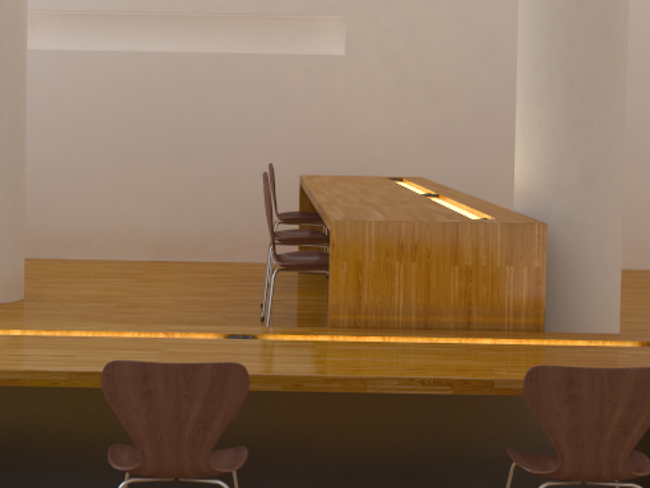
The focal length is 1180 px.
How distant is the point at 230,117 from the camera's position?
7.72 meters

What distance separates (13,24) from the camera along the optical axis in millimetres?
5808

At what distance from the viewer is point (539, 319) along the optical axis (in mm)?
4231

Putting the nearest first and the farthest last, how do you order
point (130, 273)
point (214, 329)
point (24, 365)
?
point (24, 365) < point (214, 329) < point (130, 273)

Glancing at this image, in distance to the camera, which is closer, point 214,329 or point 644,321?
point 214,329

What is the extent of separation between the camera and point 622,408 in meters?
3.22

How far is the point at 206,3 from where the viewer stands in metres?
7.63

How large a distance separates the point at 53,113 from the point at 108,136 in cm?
39

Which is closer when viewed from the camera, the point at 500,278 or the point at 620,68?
the point at 500,278

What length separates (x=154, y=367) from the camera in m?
3.09

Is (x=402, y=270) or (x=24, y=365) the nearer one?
(x=24, y=365)

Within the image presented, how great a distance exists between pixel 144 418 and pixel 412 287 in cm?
137

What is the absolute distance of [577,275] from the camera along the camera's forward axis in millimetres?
4656

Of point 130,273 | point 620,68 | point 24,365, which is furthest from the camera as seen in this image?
point 130,273

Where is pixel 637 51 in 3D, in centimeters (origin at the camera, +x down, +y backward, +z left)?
(-127, -782, -205)

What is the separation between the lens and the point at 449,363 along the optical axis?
11.9 feet

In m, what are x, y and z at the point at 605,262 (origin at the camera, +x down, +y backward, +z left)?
(0.07, -4.68, -1.09)

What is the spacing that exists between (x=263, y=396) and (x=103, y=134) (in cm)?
395

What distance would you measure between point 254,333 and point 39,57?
4.21 meters

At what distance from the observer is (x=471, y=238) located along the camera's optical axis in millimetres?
4188

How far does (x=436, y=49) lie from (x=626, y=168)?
4.86 feet

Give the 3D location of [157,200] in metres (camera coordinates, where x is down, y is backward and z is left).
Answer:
(-0.29, -7.75, 1.11)

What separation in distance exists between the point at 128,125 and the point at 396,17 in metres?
1.91
